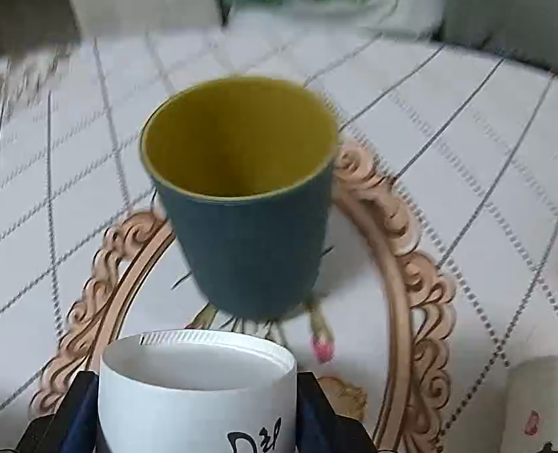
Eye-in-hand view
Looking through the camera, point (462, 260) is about 21 centimeters away.
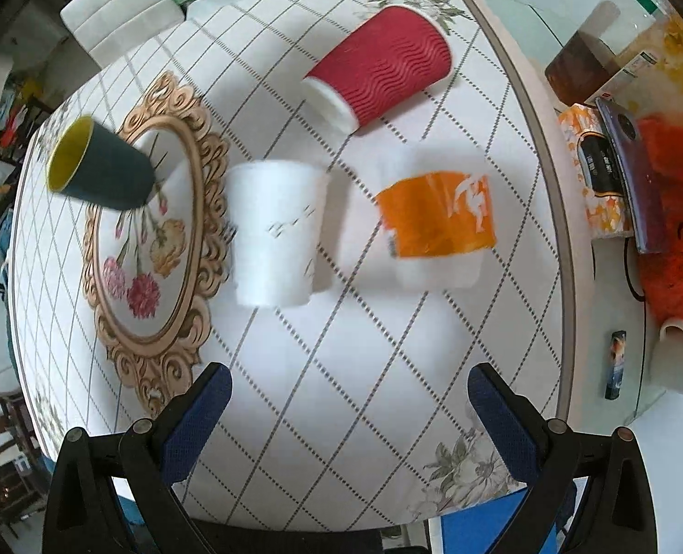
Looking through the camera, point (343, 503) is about 28 centimeters away.
